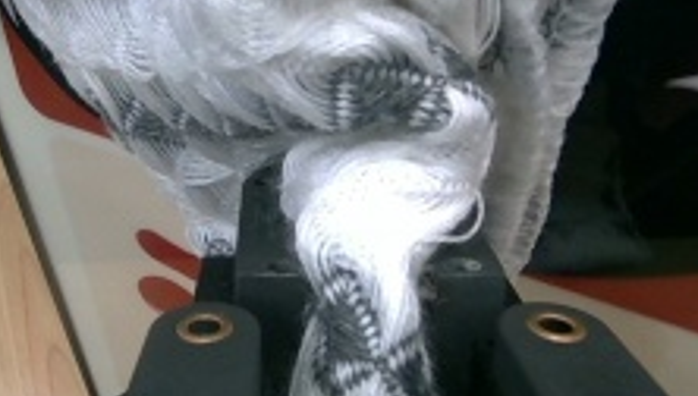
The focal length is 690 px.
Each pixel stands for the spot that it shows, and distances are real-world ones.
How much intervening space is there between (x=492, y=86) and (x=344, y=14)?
0.066 feet

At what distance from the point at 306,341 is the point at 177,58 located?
3.6cm

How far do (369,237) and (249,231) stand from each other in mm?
17

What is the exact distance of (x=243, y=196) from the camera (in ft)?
0.296

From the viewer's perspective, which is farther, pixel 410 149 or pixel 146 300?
pixel 146 300

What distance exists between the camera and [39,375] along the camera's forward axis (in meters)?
0.259

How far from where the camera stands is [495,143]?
0.283ft

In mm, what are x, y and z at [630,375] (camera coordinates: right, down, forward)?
(26, 17, 67)

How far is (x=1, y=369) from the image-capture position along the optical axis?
0.261 m

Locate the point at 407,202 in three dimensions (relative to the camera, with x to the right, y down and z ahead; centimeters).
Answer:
(0.6, 0.0, 7.8)

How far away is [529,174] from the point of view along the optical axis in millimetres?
88

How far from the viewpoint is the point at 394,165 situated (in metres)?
0.079

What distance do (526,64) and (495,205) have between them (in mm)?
22

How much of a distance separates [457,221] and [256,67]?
1.16 inches

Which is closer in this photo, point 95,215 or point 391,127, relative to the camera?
point 391,127

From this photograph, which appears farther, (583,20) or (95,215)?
(95,215)

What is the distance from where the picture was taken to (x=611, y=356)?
69 millimetres

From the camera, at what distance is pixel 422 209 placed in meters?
0.078

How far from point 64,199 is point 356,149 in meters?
0.091

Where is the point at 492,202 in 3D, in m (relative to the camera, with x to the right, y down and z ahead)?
(0.019, 0.001, 0.093)

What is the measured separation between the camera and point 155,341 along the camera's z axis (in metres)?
0.068
